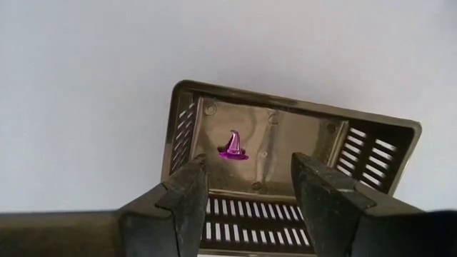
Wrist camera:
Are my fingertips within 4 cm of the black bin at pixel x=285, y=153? no
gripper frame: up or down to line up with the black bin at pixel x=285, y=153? down
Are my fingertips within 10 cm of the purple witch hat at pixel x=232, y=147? yes
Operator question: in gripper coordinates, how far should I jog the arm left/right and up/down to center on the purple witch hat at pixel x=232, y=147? 0.7 cm to the left, 2.1 cm down
